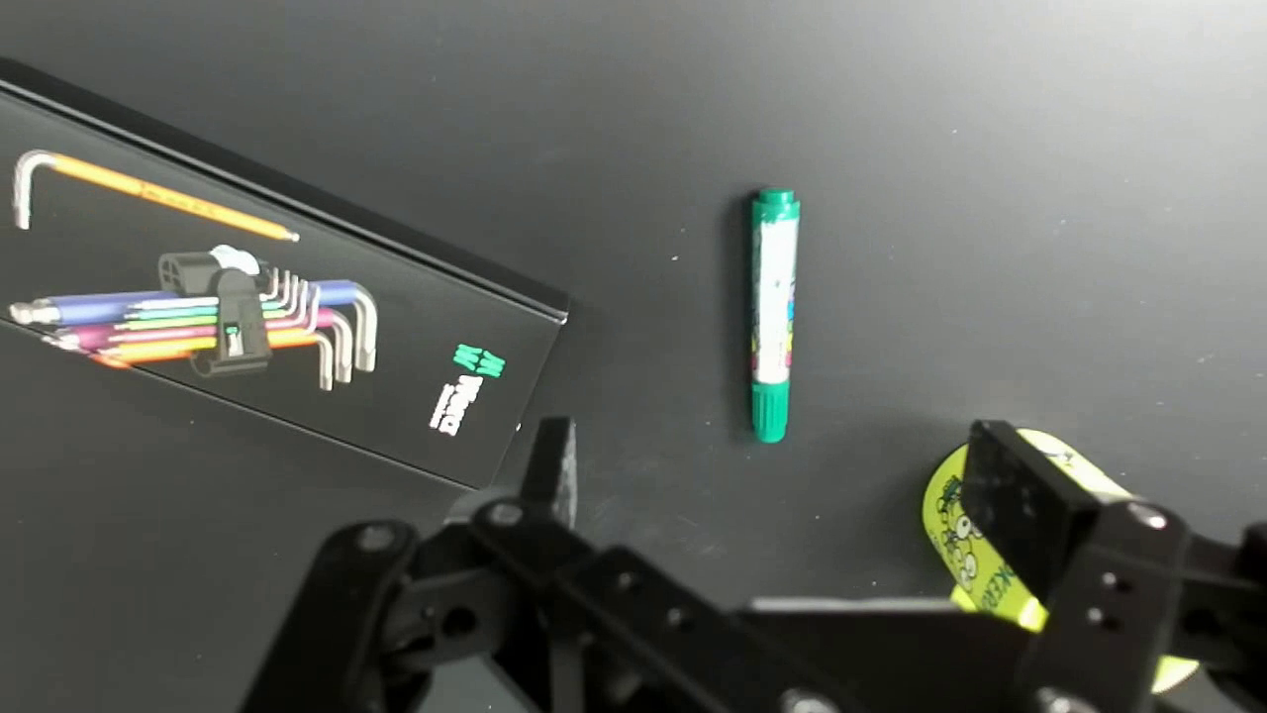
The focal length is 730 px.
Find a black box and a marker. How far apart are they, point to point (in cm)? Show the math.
Black box: at (164, 239), depth ≈ 28.2 cm
Marker: at (776, 206), depth ≈ 30.3 cm
Difference in the image plane ≈ 24.2 cm
Depth difference = 30.3 − 28.2 = 2.1 cm
Total distance = √(difference in the image plane² + depth difference²) = √(24.2² + 2.1²) = 24.3 cm
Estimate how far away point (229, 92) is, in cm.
29.4
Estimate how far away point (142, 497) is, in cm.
36.2
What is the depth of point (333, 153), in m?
0.30
